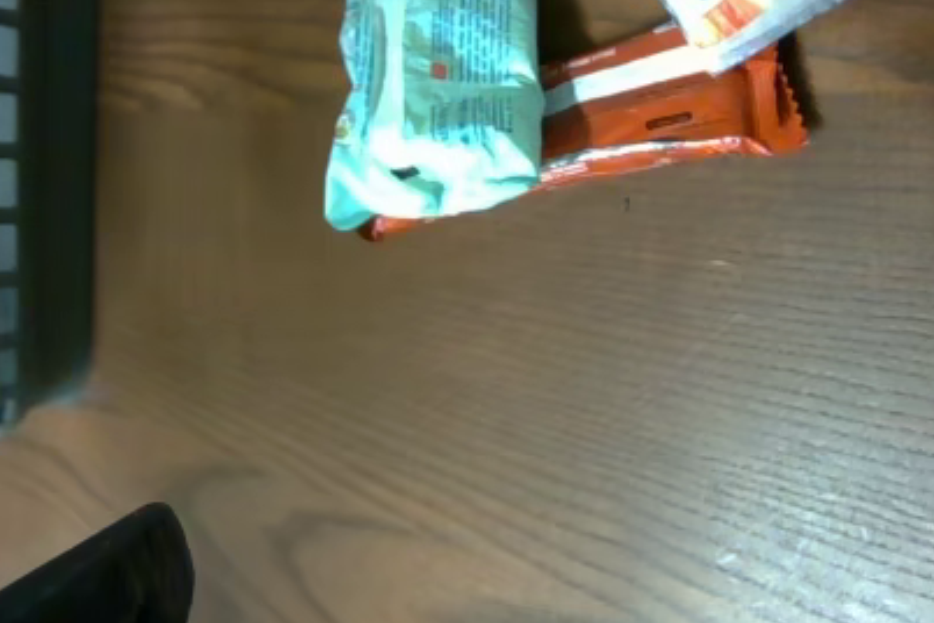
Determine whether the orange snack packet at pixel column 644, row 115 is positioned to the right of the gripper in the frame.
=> yes
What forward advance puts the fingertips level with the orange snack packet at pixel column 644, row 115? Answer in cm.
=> approx. 15.5 centimeters
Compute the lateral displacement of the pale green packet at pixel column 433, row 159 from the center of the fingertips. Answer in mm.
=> left by 36 millimeters
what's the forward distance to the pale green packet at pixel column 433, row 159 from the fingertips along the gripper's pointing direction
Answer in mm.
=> approx. 150 millimeters
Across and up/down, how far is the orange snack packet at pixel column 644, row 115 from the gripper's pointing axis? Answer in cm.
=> right by 2.8 centimeters, up by 2.1 centimeters
